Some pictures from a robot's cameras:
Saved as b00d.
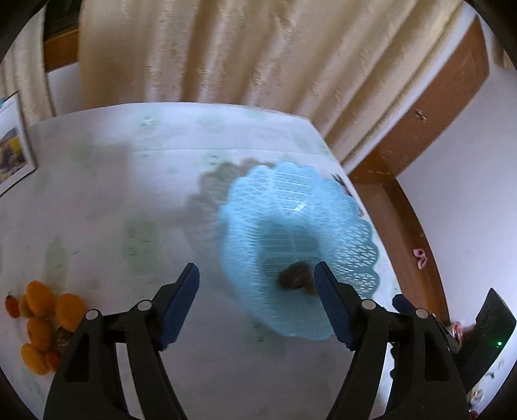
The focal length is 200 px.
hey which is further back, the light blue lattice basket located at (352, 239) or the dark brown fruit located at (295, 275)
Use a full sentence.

Between the light blue lattice basket located at (352, 239) and the dark brown fruit located at (295, 275), the greater distance from the camera belongs to the light blue lattice basket.

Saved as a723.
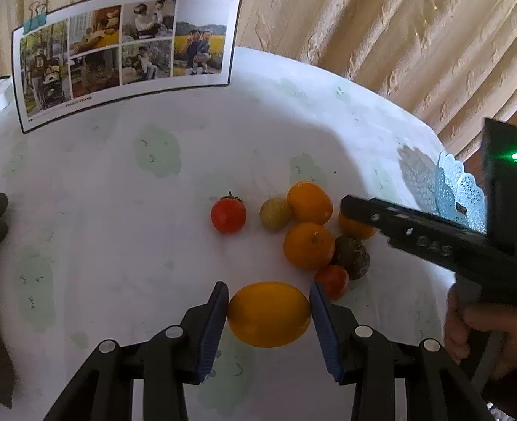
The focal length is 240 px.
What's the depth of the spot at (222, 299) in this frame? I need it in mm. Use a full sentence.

The spot at (222, 299) is at a depth of 102 millimeters.

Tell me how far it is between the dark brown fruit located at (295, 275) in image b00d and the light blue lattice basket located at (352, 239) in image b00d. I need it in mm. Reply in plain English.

Straight-line distance, the dark brown fruit located at (295, 275) in image b00d to the light blue lattice basket located at (352, 239) in image b00d: 116 millimeters.

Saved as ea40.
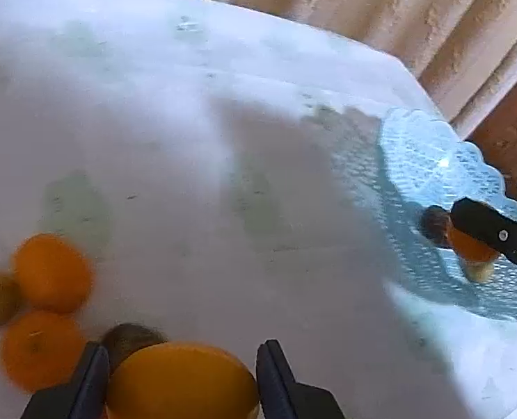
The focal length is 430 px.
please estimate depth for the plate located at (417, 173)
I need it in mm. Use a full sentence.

The plate located at (417, 173) appears at a camera distance of 407 millimeters.

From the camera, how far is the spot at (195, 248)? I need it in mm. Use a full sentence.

The estimated depth of the spot at (195, 248) from the camera is 253 millimeters.

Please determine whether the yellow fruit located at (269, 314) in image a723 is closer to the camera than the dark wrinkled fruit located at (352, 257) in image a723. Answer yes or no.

yes

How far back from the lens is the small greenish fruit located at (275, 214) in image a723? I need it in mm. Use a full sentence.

The camera's distance to the small greenish fruit located at (275, 214) in image a723 comes out to 179 millimeters.

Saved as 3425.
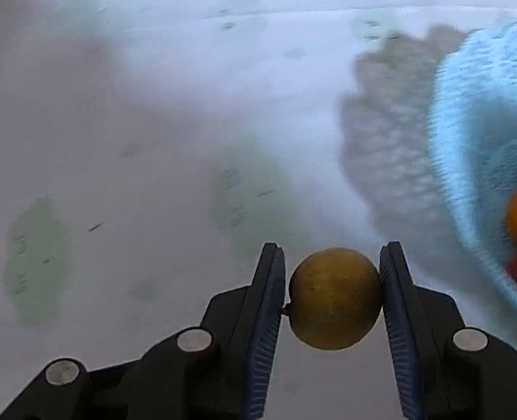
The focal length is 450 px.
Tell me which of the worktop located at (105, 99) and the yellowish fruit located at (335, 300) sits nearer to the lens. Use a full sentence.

Looking at the worktop located at (105, 99) and the yellowish fruit located at (335, 300), what sits nearer the lens is the yellowish fruit.

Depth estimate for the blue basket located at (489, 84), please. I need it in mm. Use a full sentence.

The blue basket located at (489, 84) sits 245 millimeters from the camera.

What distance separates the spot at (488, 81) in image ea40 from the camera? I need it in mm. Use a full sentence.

The spot at (488, 81) in image ea40 appears at a camera distance of 971 millimeters.

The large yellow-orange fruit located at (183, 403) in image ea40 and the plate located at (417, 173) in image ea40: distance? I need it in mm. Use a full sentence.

Going straight from the large yellow-orange fruit located at (183, 403) in image ea40 to the plate located at (417, 173) in image ea40 covers 367 millimeters.

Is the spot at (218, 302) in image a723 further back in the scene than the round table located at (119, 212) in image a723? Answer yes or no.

no

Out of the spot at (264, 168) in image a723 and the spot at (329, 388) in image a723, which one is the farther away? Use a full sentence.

Between the spot at (264, 168) in image a723 and the spot at (329, 388) in image a723, the greater distance from the camera belongs to the spot at (264, 168) in image a723.

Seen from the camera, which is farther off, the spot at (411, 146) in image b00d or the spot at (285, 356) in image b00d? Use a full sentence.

Seen from the camera, of the spot at (411, 146) in image b00d and the spot at (285, 356) in image b00d the further one is the spot at (411, 146) in image b00d.

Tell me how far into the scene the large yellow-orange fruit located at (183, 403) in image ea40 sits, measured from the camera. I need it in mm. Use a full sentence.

Relative to the camera, the large yellow-orange fruit located at (183, 403) in image ea40 sits at a depth of 97 millimeters.

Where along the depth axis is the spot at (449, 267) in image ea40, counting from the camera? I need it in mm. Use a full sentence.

Looking through the camera, the spot at (449, 267) in image ea40 is about 263 millimeters away.

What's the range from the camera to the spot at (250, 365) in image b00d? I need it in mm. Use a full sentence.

The camera depth at the spot at (250, 365) in image b00d is 165 millimeters.

